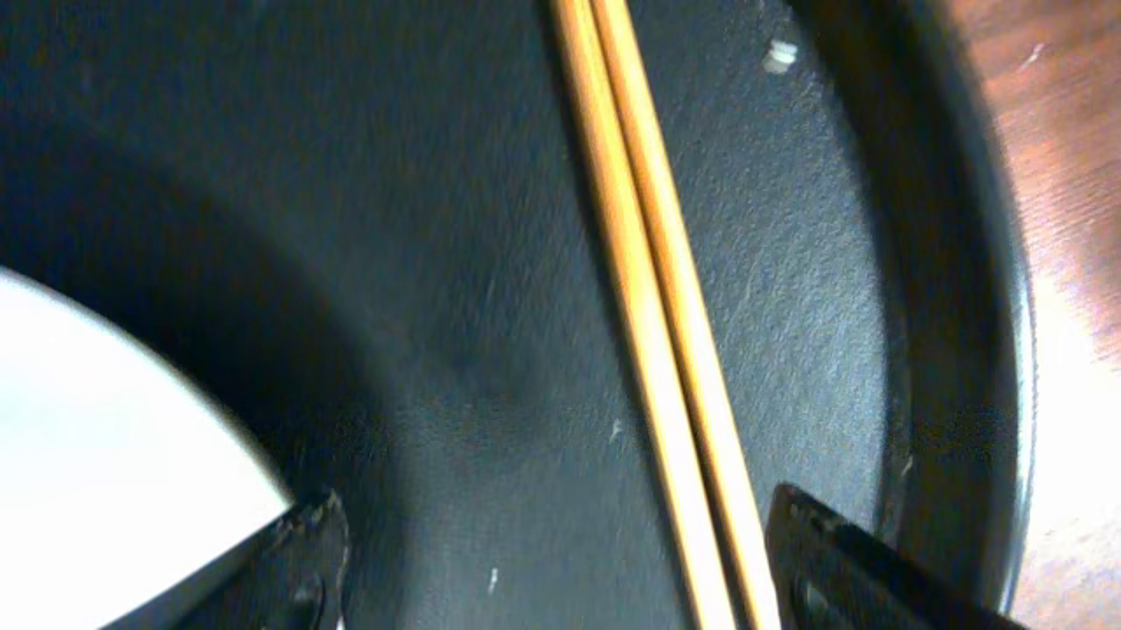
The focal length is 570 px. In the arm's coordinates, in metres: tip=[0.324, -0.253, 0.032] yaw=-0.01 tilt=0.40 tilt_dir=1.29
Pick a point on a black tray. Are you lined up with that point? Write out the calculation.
Black tray: at (293, 186)
Spot straight below the gripper: (539, 449)
Offset right in the picture ≈ -0.053 m
Offset up in the picture ≈ 0.058 m
Picture right, in the arm's axes = (cos(yaw), sin(yaw)) = (cos(-0.01), sin(-0.01)) = (1.000, -0.010)
Picture up, in the arm's axes = (-sin(yaw), cos(yaw)) = (0.010, 1.000)
Move = offset right × picture right + offset up × picture up = -0.053 × (1.000, -0.010) + 0.058 × (0.010, 1.000) = (-0.052, 0.059) m
Target = tip + move = (0.324, -0.253) + (-0.052, 0.059) = (0.272, -0.194) m
Distance to move = √((-0.052)² + 0.059²) = 0.079 m
Lined up (within 0.02 m)? 0.079 ≥ 0.02, so no
